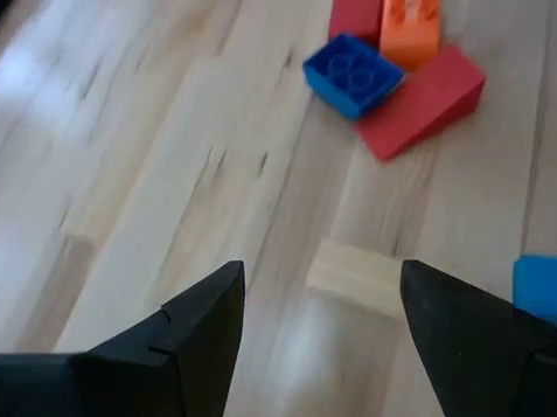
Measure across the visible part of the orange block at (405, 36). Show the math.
True span ≈ 3.1 cm
Opposite edges: (381, 36), (439, 36)
Span in the image = 439 - 381 = 58 px
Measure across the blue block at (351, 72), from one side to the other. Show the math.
True span ≈ 3.7 cm
Opposite edges: (328, 103), (371, 48)
Span in the image = sqrt((371 - 328)^2 + (103 - 48)^2) = 70 px
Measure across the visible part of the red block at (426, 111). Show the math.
True span ≈ 3.2 cm
Opposite edges: (402, 83), (441, 129)
Span in the image = sqrt((441 - 402)^2 + (129 - 83)^2) = 60 px
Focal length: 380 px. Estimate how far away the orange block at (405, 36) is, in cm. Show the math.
Distance from the camera = focal length * true span / span in the image = 380 * 3.1 / 58 = 20.3 cm
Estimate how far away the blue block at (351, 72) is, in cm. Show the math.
Distance from the camera = focal length * true span / span in the image = 380 * 3.7 / 70 = 20.1 cm
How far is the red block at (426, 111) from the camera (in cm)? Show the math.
Distance from the camera = focal length * true span / span in the image = 380 * 3.2 / 60 = 20.3 cm
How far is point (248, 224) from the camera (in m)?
0.209
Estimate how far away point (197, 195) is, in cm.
22.5
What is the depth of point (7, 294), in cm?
22.9
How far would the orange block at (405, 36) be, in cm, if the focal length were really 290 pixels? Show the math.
Distance from the camera = focal length * true span / span in the image = 290 * 3.1 / 58 = 15.5 cm
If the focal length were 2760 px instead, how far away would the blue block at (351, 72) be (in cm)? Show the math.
Distance from the camera = focal length * true span / span in the image = 2760 * 3.7 / 70 = 145.9 cm
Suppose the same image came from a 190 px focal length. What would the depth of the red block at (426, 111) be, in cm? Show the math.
Distance from the camera = focal length * true span / span in the image = 190 * 3.2 / 60 = 10.1 cm
